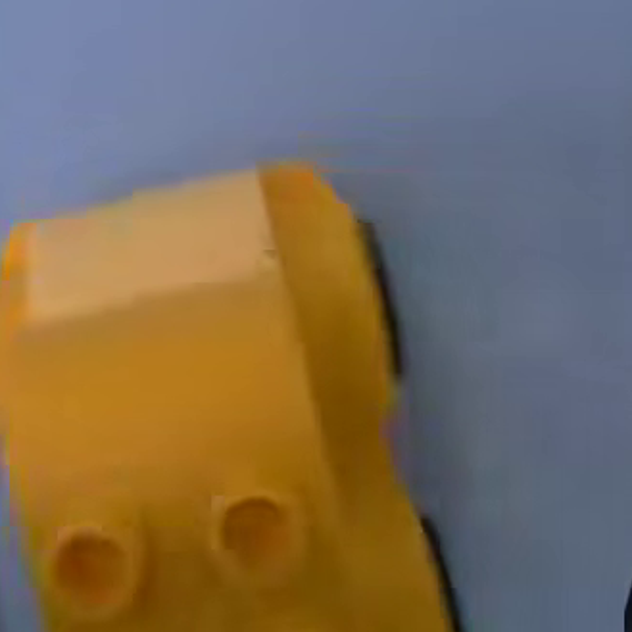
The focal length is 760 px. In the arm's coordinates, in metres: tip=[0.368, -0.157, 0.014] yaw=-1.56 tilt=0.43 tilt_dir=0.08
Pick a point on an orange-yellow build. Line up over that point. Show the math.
Orange-yellow build: at (185, 360)
Where the gripper would land: (263, 596)
Gap right in the image ≈ -0.009 m
Gap up in the image ≈ 0.031 m
Image right, in the arm's axes = (cos(yaw), sin(yaw)) = (cos(-1.56), sin(-1.56)) = (0.011, -1.000)
Image up, in the arm's axes = (-sin(yaw), cos(yaw)) = (1.000, 0.011)
Move = gap right × image right + gap up × image up = -0.009 × (0.011, -1.000) + 0.031 × (1.000, 0.011) = (0.031, 0.009) m
New position = tip + move = (0.368, -0.157) + (0.031, 0.009) = (0.399, -0.148) m
Distance to move = √(0.031² + 0.009²) = 0.032 m
Lined up already (within 0.02 m)? 0.032 ≥ 0.02, so no
